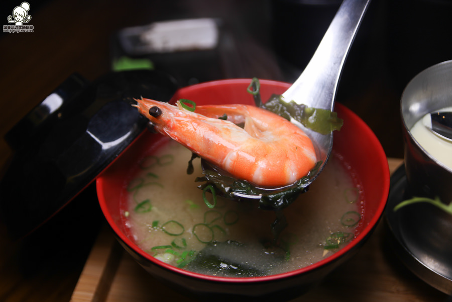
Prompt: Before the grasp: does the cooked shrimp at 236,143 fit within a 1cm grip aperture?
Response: no

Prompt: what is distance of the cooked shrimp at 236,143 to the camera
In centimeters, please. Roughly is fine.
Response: 17

